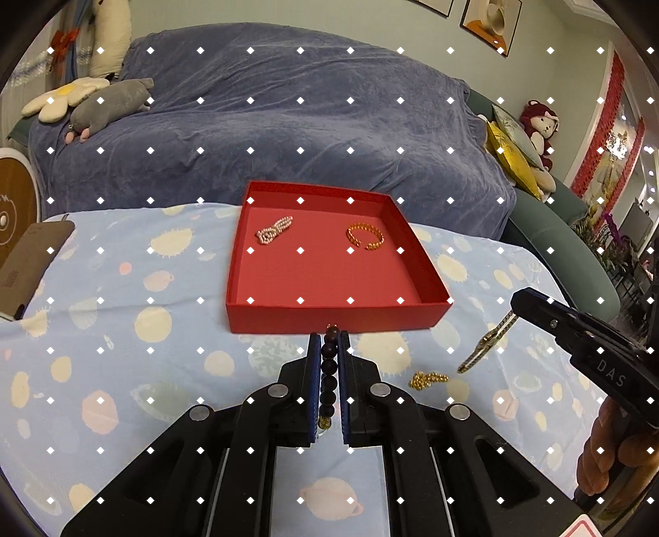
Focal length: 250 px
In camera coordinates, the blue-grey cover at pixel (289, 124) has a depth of 77.9 cm.
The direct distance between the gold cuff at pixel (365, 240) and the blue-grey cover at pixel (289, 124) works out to 64.5 cm.
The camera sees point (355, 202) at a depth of 42.8 cm.
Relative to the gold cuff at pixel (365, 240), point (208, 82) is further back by 40.8 cm.
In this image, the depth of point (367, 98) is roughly 98.9 cm.
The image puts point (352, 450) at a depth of 18.8 cm.
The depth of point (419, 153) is 89.7 cm.
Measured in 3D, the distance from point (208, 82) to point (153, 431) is 128.3 cm.
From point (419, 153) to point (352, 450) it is 102.0 cm.
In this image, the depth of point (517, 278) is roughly 45.4 cm.
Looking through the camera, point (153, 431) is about 15.0 cm away.
